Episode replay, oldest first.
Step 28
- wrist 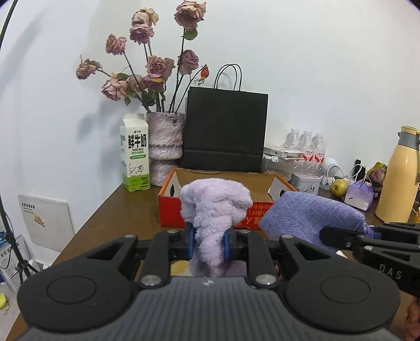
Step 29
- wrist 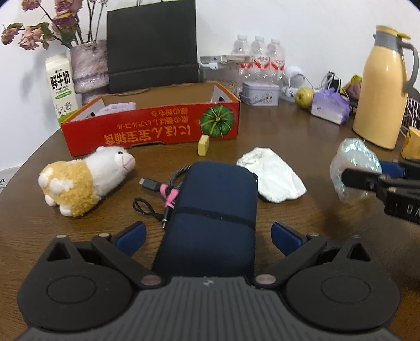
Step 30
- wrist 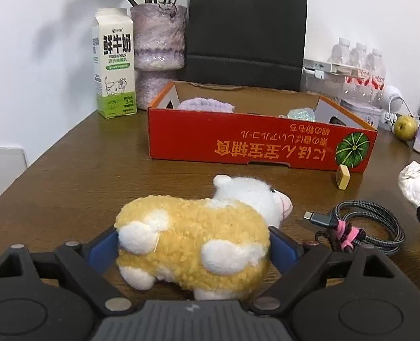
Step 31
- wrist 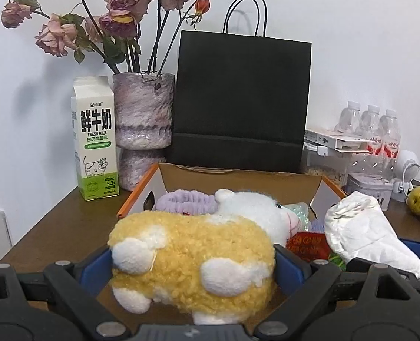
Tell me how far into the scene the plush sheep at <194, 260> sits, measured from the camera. The depth is 12.3 cm.
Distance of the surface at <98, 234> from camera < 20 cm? No
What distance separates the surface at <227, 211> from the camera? The depth is 17.3 cm.
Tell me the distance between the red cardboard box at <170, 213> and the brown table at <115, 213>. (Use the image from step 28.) About 15.7 cm, straight-line.
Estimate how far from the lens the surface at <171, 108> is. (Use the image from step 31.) 52.9 cm or so.
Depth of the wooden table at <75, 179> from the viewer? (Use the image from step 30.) Estimated at 28.1 cm.
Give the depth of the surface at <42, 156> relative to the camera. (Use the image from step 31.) Roughly 64.5 cm from the viewpoint.
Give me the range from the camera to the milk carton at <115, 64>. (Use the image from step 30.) Roughly 44.7 cm.
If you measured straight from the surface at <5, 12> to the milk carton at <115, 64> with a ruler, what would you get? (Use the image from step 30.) Best guess: 51.1 cm.
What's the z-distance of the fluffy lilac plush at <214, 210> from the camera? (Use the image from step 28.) It's roughly 11.8 cm from the lens.
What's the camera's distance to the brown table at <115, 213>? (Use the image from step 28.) Approximately 43.5 cm.
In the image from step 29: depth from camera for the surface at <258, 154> 27.3 cm.
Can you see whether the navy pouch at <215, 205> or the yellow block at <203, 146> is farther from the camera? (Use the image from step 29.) The more distant is the yellow block.
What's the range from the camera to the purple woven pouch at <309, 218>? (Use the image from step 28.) I'd say 19.2 cm.
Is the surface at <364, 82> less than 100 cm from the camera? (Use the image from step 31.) Yes
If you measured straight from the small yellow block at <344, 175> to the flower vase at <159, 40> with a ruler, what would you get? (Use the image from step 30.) Best guess: 41.7 cm.
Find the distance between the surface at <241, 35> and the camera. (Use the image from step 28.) Depth: 60.2 cm.
